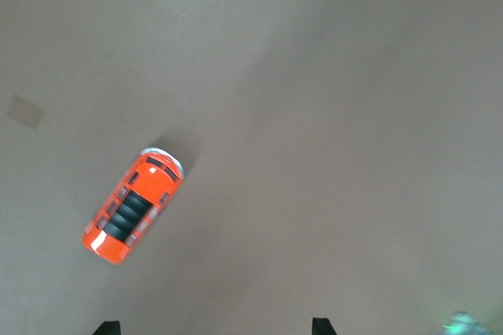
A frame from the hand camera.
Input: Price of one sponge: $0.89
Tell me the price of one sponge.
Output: One sponge costs $0.89.
Input: Based on the wrist camera, what up or down move of the end effector aligns it with the bus at <132, 208>? Answer in a sentence.
Output: Nudge it 4.4 cm up.
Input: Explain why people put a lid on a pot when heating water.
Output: A lid traps heat and steam, so the water boils sooner.
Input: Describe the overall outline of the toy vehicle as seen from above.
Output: A rounded rectangle
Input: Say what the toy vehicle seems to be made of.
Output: Shiny plastic or painted metal
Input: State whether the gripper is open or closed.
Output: The gripper is open, with its two dark tips spread apart at the bottom edge.
